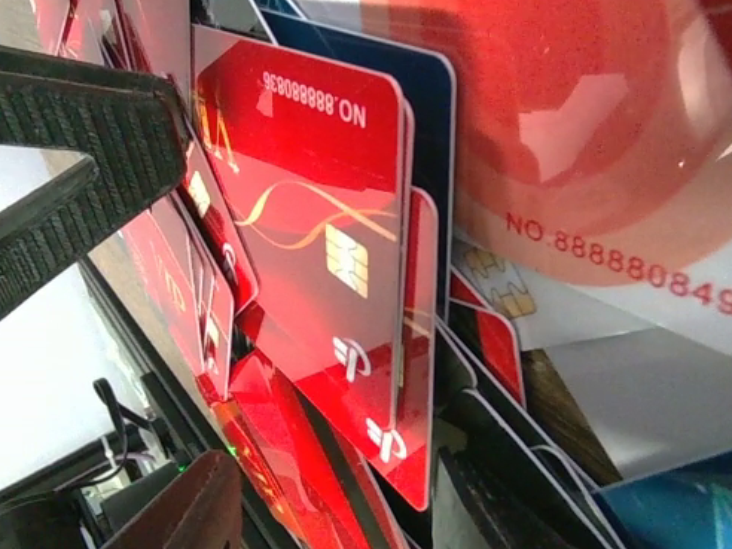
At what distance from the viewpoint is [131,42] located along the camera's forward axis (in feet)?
0.45

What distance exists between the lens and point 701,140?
51 mm

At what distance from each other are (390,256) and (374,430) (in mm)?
36

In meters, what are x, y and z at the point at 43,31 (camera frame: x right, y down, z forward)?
(-0.132, -0.100, 0.228)

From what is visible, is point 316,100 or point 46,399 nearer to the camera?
point 316,100

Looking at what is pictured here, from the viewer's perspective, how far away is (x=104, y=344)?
24.66 inches

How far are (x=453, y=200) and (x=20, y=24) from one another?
0.31 m

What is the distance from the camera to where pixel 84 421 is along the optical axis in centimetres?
66.9

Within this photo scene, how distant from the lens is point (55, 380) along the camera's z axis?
61.7 cm

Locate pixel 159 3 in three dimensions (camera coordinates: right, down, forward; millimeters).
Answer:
(-42, -55, 114)

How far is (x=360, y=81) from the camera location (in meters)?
0.07

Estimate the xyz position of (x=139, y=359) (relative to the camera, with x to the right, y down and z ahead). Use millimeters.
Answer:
(-183, 68, 457)

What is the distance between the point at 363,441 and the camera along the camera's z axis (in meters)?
0.10

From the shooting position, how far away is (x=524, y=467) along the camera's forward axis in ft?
0.28

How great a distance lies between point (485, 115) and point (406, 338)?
31 millimetres

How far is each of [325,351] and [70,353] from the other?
601 mm

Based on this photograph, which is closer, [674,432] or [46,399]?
[674,432]

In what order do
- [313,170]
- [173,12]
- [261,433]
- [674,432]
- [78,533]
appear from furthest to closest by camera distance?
[78,533] > [261,433] > [173,12] > [313,170] > [674,432]

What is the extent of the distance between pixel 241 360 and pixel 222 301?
0.02 meters

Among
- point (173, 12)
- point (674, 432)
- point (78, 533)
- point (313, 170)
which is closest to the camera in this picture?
point (674, 432)

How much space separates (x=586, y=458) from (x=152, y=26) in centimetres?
11.7

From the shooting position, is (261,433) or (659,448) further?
(261,433)

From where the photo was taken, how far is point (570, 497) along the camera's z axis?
0.08m
